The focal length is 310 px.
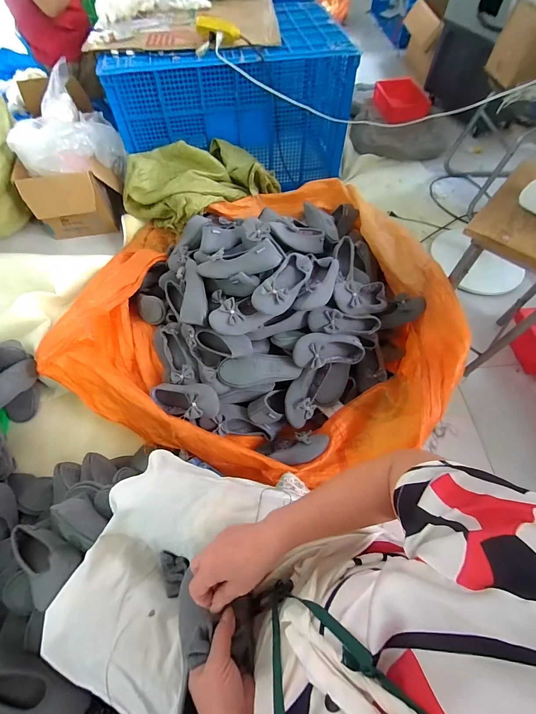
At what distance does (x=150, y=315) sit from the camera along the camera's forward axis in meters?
1.133

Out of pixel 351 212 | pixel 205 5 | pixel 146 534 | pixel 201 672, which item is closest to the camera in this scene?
pixel 201 672

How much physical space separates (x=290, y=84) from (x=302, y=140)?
0.213 meters

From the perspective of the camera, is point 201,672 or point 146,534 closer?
point 201,672

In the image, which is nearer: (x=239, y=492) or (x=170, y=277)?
(x=239, y=492)

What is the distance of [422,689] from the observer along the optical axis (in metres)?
0.181

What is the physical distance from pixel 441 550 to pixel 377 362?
83.2 cm

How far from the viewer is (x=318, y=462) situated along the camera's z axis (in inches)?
32.45

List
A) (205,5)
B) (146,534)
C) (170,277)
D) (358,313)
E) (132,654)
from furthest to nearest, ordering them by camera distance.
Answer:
(205,5)
(170,277)
(358,313)
(146,534)
(132,654)

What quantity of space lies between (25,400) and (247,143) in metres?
1.366

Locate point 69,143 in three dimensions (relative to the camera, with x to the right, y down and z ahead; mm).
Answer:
(-739, -794, 1156)

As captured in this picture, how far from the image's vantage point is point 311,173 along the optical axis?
1.618 meters

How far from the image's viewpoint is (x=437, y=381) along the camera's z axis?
776 mm

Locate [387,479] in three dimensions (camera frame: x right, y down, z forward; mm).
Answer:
(146, 150, 380)

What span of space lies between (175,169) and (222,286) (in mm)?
724

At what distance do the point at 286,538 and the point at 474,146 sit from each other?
251.2cm

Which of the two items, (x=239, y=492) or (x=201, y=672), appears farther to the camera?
(x=239, y=492)

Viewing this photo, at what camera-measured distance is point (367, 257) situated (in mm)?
1127

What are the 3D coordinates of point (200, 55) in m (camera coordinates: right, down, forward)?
(-0.256, -1.148, 1.180)

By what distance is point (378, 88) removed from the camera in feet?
6.980

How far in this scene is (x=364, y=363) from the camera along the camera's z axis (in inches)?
39.47

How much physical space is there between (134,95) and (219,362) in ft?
3.712

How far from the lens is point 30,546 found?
71.0cm
